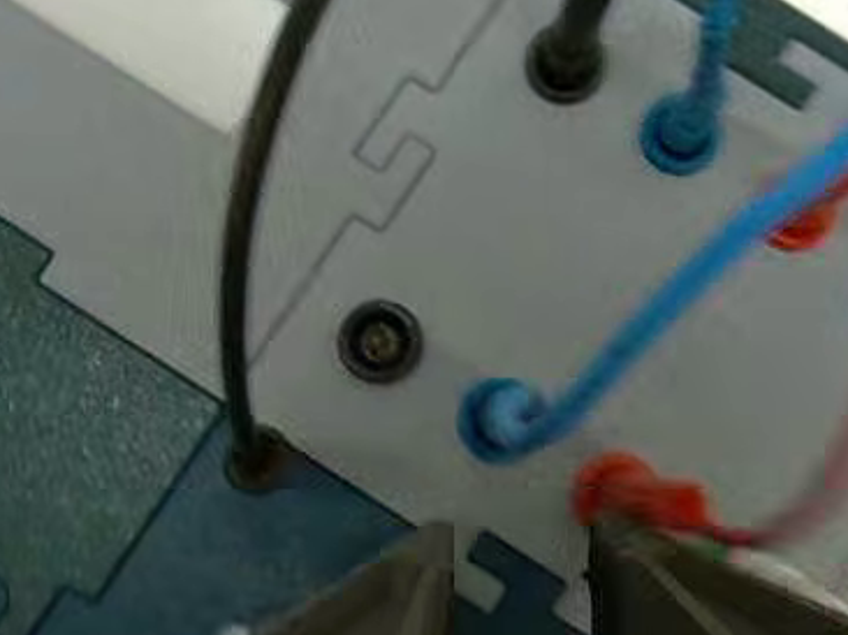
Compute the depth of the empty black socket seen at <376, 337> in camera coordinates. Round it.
roughly 16 cm
